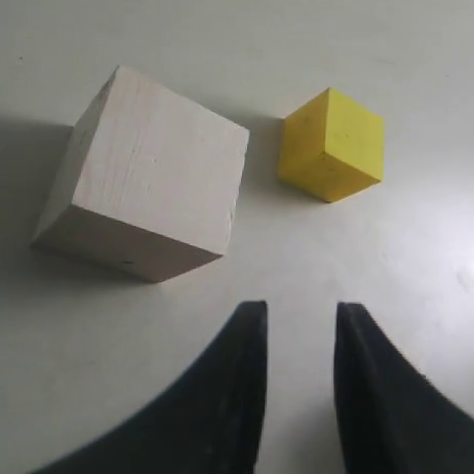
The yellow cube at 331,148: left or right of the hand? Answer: Right
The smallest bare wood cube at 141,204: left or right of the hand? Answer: Left
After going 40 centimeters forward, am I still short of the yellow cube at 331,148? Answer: No
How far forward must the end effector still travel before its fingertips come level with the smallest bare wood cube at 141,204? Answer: Approximately 12.7 centimeters
